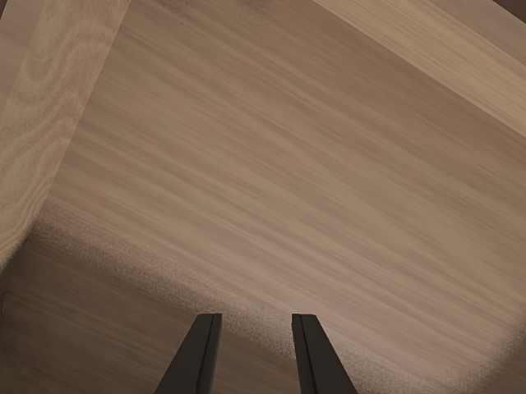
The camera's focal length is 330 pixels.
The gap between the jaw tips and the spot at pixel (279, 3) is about 9.9 cm.
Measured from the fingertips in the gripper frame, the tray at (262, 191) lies 0.2 cm right, 2.4 cm up and 4.2 cm forward.
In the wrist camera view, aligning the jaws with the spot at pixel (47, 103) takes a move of 5.9 cm left and 5.6 cm up.
